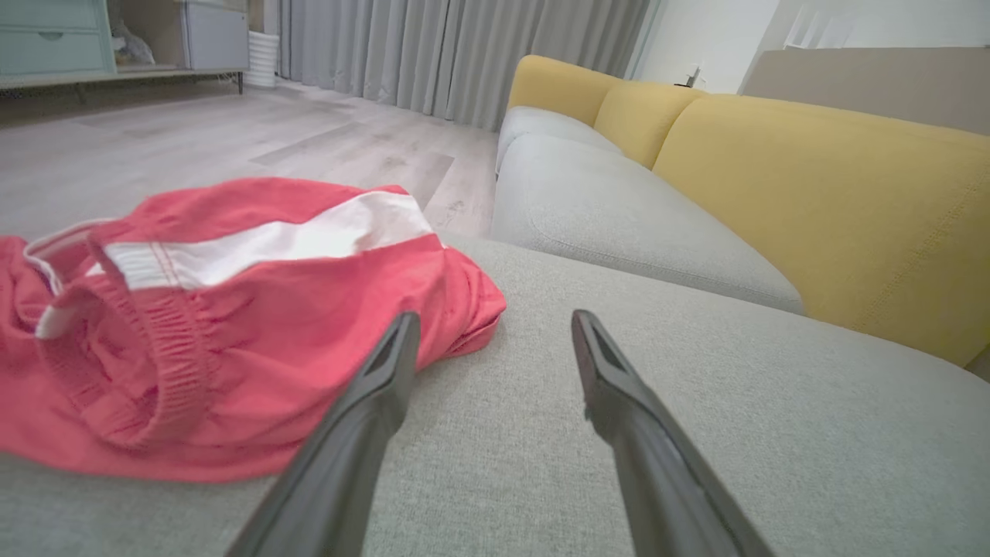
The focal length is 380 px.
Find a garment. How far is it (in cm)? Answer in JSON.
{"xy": [216, 326], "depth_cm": 15.1}
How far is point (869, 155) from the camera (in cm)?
68.2
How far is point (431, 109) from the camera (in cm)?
345.4
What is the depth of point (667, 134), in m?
1.578
